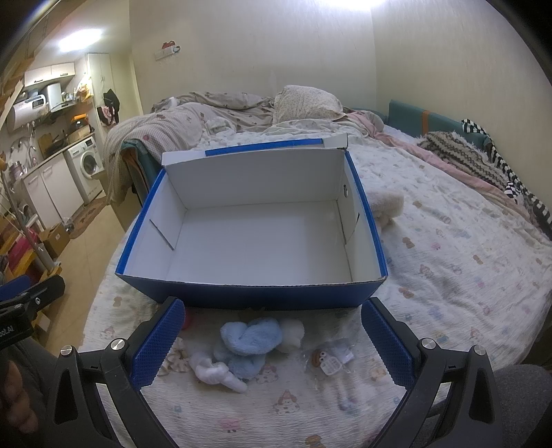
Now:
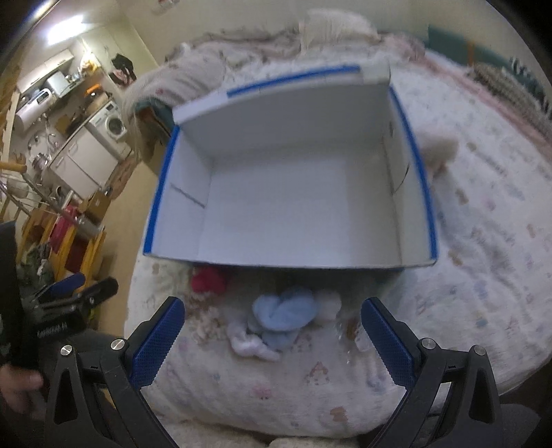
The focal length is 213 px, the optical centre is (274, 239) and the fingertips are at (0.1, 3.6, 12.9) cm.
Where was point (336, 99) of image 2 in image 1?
[302, 163]
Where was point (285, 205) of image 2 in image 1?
[249, 252]
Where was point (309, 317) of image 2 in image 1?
[276, 342]
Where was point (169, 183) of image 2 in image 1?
[148, 217]
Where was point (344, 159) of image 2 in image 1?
[304, 215]
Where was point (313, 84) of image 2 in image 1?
[282, 150]
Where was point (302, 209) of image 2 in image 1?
[264, 255]
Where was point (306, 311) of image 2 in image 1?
[273, 336]
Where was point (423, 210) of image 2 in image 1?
[372, 244]
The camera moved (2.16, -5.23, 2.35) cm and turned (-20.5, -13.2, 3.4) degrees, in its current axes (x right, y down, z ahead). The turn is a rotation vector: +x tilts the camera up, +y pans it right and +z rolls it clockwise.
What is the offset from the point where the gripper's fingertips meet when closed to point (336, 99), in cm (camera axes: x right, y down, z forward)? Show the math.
Match in image 1: (302, 163)
Lens distortion: too large to triangulate
Depth by eye: about 23.7 cm
Right of the camera: about 8.6 cm
Down from the camera: about -19.3 cm
From the fingertips = (right, down, depth) - fingertips = (8.6, -19.3, 23.7) - (0.1, 3.6, 12.9) = (8.5, -22.9, 10.8) cm
Between the fingers? no
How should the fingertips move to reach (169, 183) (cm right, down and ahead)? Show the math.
Match in image 1: (148, 217)
Lens distortion: too large to triangulate
Depth by eye: about 28.8 cm
Right of the camera: about -16.0 cm
Down from the camera: about -8.5 cm
From the fingertips = (right, down, depth) - fingertips = (-16.0, -8.5, 28.8) - (0.1, 3.6, 12.9) = (-16.1, -12.1, 15.9) cm
Between the fingers? no
